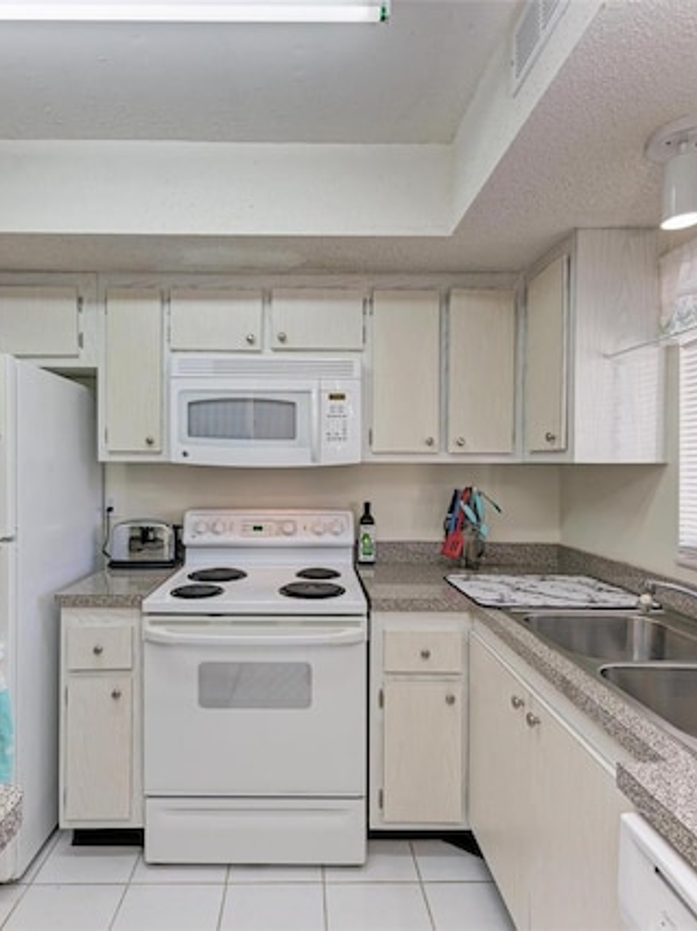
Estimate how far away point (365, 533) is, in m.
2.51
